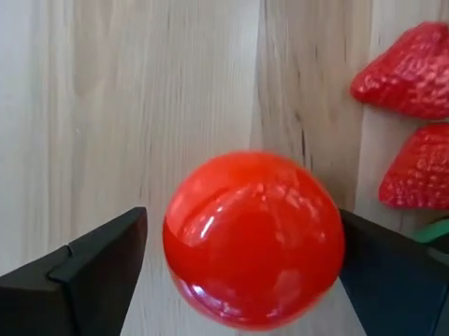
sensor-to-red tomato at pixel (253, 239) distance: 8.0 cm
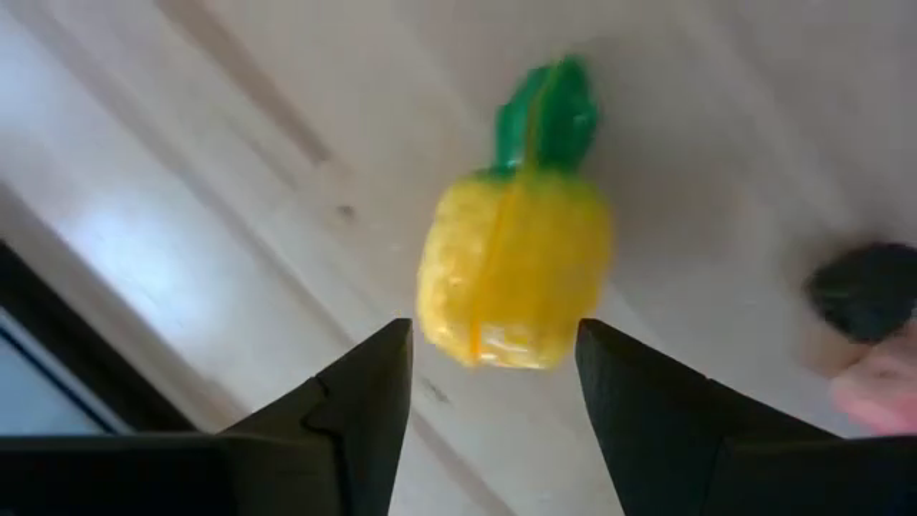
sensor-to-yellow pineapple at pixel (516, 265) distance: 10.7 cm
